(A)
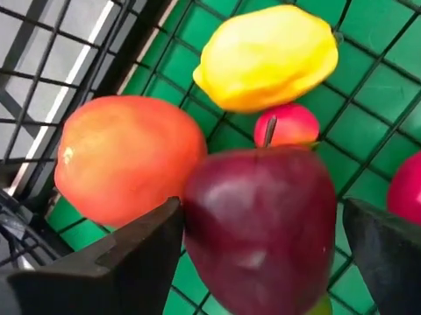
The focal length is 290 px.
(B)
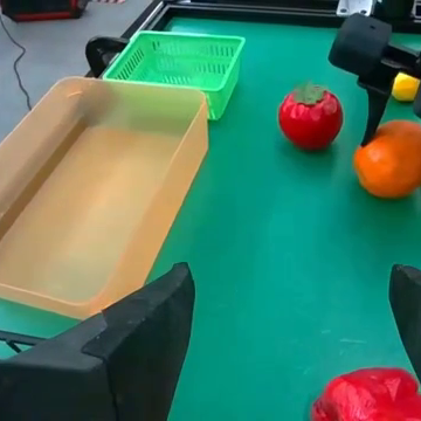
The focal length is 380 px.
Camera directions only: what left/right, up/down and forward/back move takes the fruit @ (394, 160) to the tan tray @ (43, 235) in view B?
34.7 centimetres to the left / 7.2 centimetres down / 4.0 centimetres forward

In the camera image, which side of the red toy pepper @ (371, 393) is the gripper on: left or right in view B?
left

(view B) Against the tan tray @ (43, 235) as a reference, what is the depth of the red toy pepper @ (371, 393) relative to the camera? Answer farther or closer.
closer

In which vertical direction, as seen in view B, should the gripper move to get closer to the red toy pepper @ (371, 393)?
down

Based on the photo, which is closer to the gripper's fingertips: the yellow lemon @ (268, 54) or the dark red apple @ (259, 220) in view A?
the dark red apple

